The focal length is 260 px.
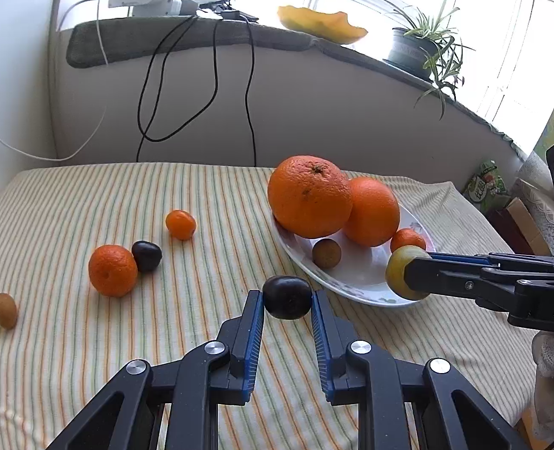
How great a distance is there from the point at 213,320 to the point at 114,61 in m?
0.417

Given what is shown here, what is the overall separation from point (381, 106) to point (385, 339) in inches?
18.92

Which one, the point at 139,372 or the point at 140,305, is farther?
the point at 140,305

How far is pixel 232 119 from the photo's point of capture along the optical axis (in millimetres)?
435

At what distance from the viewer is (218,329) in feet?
0.561

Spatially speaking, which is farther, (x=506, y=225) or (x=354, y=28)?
(x=506, y=225)

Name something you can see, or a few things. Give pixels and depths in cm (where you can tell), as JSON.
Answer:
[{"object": "tiny orange fruit", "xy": [181, 224], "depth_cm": 21.6}, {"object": "mandarin", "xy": [112, 270], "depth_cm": 15.4}, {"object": "potted plant", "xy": [420, 49]}, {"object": "brown fruit", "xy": [5, 311]}, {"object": "striped tablecloth", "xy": [80, 374]}, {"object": "dark plum", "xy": [287, 297], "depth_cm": 11.4}]

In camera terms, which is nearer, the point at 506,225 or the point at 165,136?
the point at 165,136

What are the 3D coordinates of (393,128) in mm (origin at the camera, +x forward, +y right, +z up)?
(534, 268, 226)

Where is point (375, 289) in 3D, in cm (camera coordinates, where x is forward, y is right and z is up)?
(20.9, 8.5, -5.5)

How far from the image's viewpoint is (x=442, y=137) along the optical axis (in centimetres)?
58.7

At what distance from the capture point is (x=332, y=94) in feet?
1.473

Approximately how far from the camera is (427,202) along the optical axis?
1.295 feet

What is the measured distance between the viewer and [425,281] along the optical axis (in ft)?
0.402

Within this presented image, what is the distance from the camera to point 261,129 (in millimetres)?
466

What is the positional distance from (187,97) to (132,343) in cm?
37.6

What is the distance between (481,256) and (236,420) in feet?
0.623

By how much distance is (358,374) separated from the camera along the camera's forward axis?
69 millimetres
